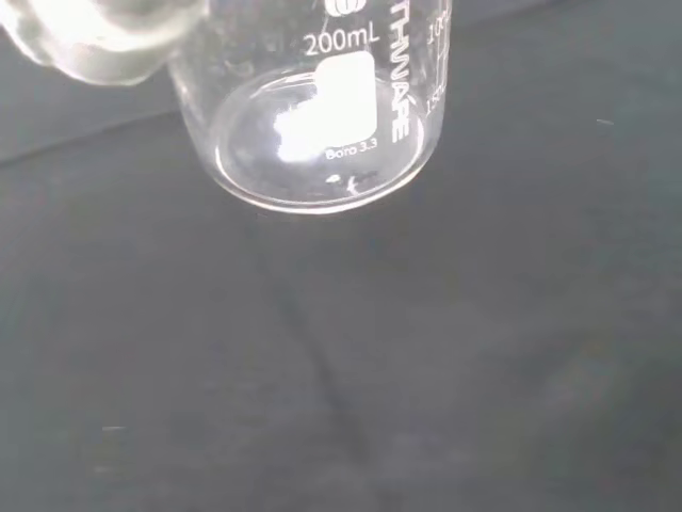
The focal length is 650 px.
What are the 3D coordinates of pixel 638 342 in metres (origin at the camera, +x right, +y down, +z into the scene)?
(0.084, 0.024, 0.187)

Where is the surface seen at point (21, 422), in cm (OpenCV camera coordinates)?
(-9.8, 5.1, 20.0)

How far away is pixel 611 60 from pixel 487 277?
0.187 m

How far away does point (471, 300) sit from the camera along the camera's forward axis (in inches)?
8.32

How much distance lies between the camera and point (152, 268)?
25.4 centimetres

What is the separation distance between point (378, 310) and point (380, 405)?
0.129 feet

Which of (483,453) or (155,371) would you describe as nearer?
(483,453)

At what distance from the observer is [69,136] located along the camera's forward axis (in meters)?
0.371

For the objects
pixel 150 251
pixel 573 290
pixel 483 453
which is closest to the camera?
pixel 483 453

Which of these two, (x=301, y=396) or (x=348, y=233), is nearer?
(x=301, y=396)

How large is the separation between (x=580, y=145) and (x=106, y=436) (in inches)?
8.45

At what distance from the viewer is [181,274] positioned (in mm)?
248

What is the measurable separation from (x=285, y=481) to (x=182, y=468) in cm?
3.0

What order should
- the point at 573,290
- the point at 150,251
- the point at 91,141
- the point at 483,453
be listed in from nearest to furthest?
the point at 483,453, the point at 573,290, the point at 150,251, the point at 91,141

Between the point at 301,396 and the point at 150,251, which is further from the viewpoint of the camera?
the point at 150,251

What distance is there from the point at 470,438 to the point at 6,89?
0.421 metres

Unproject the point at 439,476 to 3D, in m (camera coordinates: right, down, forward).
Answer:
(0.024, 0.055, 0.163)

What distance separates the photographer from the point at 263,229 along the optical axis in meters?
0.264

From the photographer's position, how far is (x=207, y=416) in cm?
19.0

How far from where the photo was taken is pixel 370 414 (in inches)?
7.16

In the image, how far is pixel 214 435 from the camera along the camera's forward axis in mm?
184

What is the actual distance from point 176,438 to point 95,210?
149 millimetres

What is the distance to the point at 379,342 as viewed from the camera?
0.666ft
